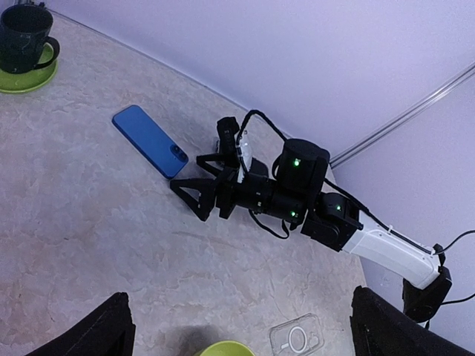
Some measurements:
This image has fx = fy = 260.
- Is the blue phone seen at (132, 122) to the gripper's left or to its right?
(A) right
(B) left
- B
- Determine the axial distance between the fingertips and the blue phone seen at (132, 122).
(A) 0.662m
(B) 0.355m
(C) 0.103m
(D) 0.191m
- B
